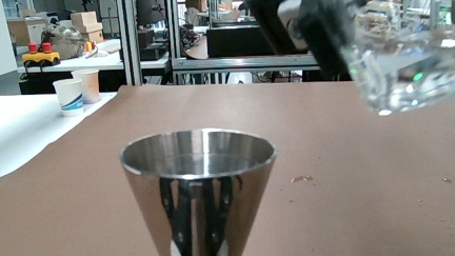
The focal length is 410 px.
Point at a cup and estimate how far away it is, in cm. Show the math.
Position in the image: (86, 75)
Opposite edges: (85, 69), (86, 103)
Size in the image = sqrt((86 - 85)^2 + (103 - 69)^2) = 34 px
True size: about 9.0 cm
Depth = focal length * true size / size in the image = 410 * 9.0 / 34 = 108.5 cm
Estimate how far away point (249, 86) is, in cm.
120.6
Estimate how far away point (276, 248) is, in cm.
43.9
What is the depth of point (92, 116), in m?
0.980
